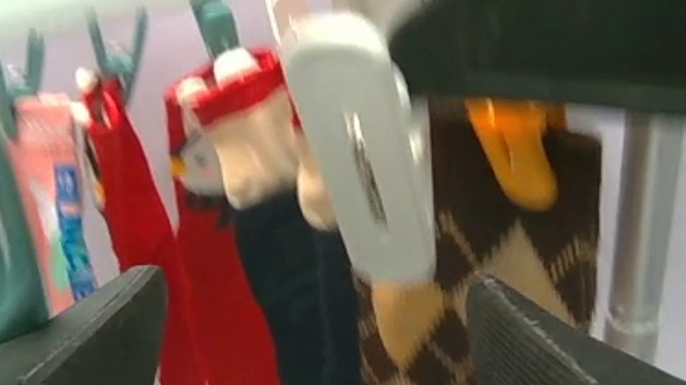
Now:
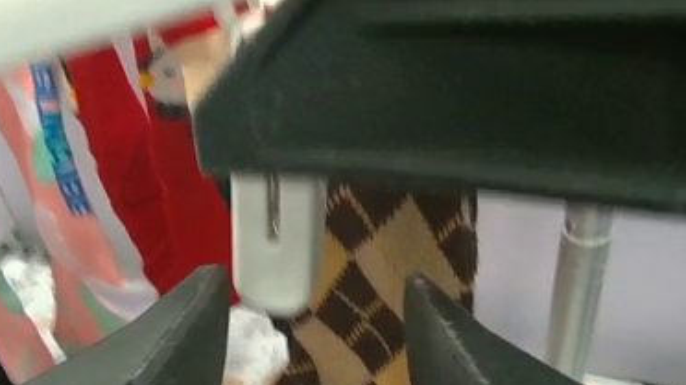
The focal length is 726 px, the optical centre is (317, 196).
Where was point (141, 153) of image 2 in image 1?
[164, 252]
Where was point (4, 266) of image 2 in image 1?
out of view
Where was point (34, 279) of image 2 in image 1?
out of view
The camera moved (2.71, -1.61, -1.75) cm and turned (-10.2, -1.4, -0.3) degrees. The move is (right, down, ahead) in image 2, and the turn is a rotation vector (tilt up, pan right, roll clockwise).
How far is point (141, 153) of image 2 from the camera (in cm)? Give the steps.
In image 1: (164, 252)
Lens distortion: small
Corrected for the turn = (164, 252) rotated by (10.2, 1.4, 0.3) degrees = (182, 122)
Shift in x = 182 - 141 = 41 px
Pixels from centre = 182 - 317 = -135 px
Depth = (focal length * move right - pixels from centre * move ahead) / shift = (726 * 2.71 - (-135) * (-1.75)) / 41 = (1967.46 - 236.25) / 41 = 1731.21 / 41 = 42.2 cm
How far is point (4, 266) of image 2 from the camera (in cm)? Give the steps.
In image 1: out of view, so can't triangulate
Depth ~ 77.6 cm
